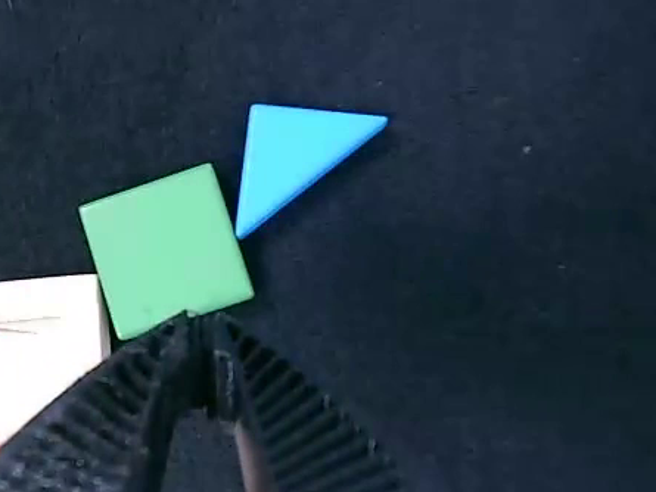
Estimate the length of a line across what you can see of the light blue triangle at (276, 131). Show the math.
Actual span ≈ 2.5 cm
Edges: (255, 104), (315, 181)
Apparent span = sqrt((315 - 255)^2 + (181 - 104)^2) = 98 px
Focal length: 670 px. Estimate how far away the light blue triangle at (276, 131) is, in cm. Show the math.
Depth = focal length * actual span / apparent span = 670 * 2.5 / 98 = 17.1 cm
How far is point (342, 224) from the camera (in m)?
0.174
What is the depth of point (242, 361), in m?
0.117
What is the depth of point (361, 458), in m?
0.094
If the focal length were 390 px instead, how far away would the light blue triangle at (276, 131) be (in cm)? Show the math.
Depth = focal length * actual span / apparent span = 390 * 2.5 / 98 = 9.9 cm
